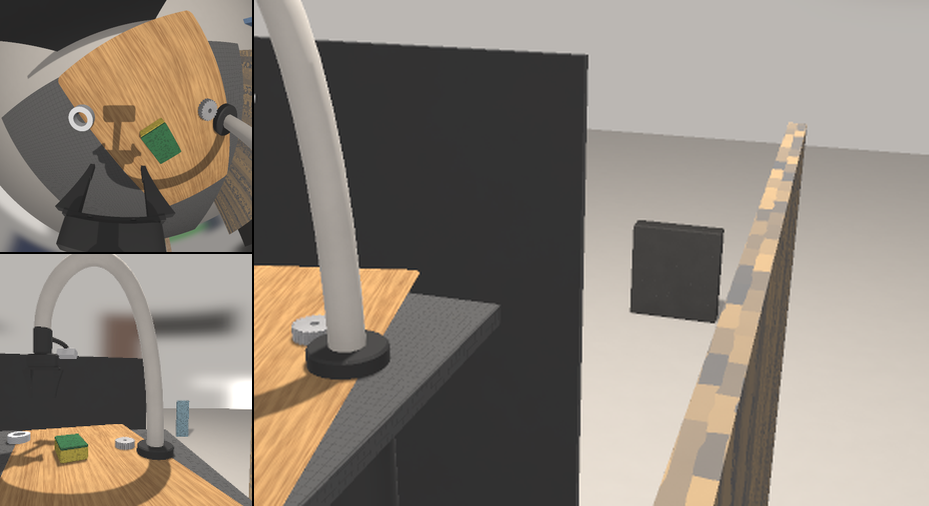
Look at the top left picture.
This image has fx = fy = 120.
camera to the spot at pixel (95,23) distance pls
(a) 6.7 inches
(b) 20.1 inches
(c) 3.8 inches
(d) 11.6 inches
b
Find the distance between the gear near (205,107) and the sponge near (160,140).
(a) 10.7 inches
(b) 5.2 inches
b
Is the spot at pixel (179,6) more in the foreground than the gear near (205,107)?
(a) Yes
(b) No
b
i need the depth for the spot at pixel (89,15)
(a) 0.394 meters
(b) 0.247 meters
a
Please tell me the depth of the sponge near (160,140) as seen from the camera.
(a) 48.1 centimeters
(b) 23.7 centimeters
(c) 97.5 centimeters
b
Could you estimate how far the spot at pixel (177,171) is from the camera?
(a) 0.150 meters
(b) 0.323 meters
b
